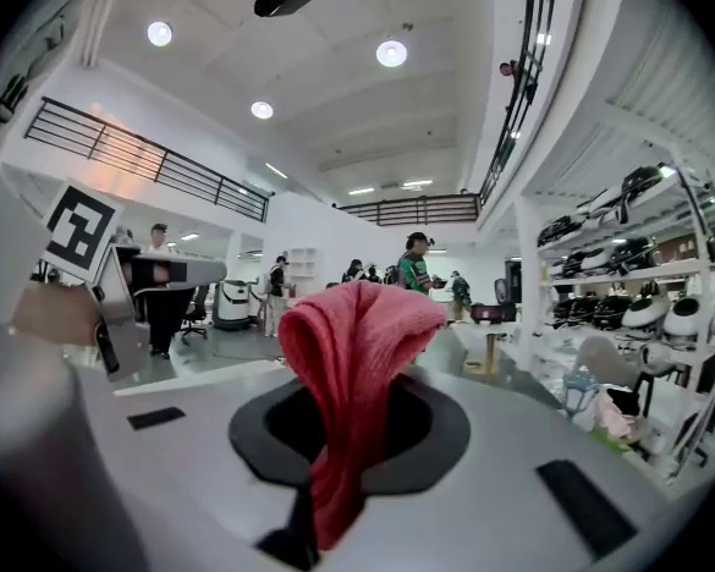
Q1. Find the distance between point (399,358) and the camera.
A1. Roughly 0.3 ft.

Q2. Which is farther out, point (433,168) or point (285,302)?
A2. Point (433,168).

Q3. Let me know the depth of point (307,177).
A3. 18.3 ft, roughly.

Q4. Depth of point (245,254) from the viewer?
A4. Maybe 15.4 ft.

Q5. Camera distance of point (252,132)?
A5. Roughly 11.5 ft from the viewpoint.

Q6. camera to point (215,198) distance pls
A6. Approximately 10.8 ft.

Q7. How far off is point (215,198) from point (245,254)?
A7. Around 5.9 ft.

